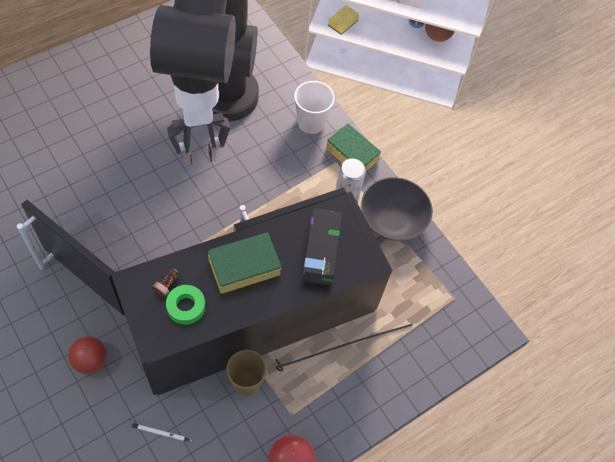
> Tell me the distance from the viewpoint to the bowl near (x=397, y=209). No need to be exact.
roughly 1.6 m
> At what distance from the camera does the cup near (x=313, y=102) appear? No need to be exact.
roughly 1.7 m
> Tell me how far into the scene point (x=279, y=306) sits, measured from the camera. No need to be exact.
roughly 1.3 m
> Is the camera more than 1 m away from point (x=290, y=439)? Reply YES or NO.
YES
> Out of point (x=127, y=311) and point (x=433, y=134), which one is the farther away?
point (x=433, y=134)
> What depth would a depth sensor at the camera report for point (x=334, y=164)? No need to be exact.
roughly 1.7 m
> Estimate the distance between the camera and point (x=215, y=226). No need to be exact.
roughly 1.6 m
> dist the cup near (x=313, y=102) to point (x=433, y=134)? No need to be exact.
roughly 1.2 m
